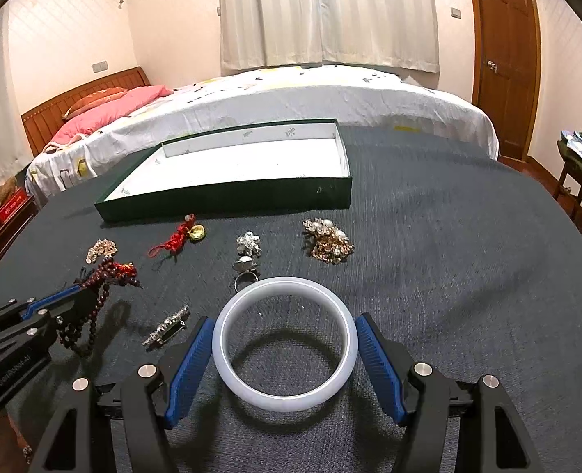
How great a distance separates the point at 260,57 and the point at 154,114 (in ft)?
4.44

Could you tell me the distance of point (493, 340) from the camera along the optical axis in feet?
0.39

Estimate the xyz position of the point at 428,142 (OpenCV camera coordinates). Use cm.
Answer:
(27.0, -19.0, 42.0)

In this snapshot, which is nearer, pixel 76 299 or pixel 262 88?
pixel 76 299

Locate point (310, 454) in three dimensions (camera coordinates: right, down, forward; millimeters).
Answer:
(11, 109, 91)

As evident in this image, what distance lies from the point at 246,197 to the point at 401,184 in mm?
173

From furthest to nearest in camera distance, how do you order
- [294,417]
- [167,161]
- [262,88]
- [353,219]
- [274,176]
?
1. [262,88]
2. [167,161]
3. [274,176]
4. [353,219]
5. [294,417]

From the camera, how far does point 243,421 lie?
108 millimetres

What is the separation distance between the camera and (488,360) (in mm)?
110

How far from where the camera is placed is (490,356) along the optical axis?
0.365 ft

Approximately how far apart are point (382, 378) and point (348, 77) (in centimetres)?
88.6

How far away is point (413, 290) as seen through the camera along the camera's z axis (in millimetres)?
161

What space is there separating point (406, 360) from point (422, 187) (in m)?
0.24

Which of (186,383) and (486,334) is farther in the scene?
(486,334)

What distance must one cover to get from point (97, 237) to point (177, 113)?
19.27 inches

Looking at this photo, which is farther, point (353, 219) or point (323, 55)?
point (323, 55)

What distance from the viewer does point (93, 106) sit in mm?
972

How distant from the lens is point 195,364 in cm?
8.3

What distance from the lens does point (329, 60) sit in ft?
4.91

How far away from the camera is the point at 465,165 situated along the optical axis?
30.2 cm

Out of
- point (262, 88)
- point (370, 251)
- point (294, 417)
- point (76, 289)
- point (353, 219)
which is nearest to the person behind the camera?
point (294, 417)

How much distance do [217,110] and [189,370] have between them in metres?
0.65

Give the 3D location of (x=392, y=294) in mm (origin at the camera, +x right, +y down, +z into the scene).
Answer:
(70, 39, 161)
